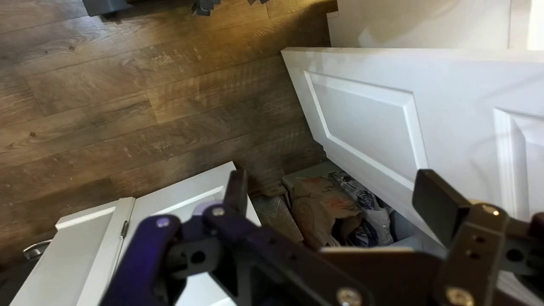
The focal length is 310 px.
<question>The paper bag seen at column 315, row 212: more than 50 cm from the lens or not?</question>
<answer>yes</answer>
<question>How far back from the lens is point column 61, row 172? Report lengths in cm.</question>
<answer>Roughly 125 cm.</answer>
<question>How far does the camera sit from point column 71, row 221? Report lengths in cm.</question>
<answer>Roughly 127 cm from the viewpoint.</answer>
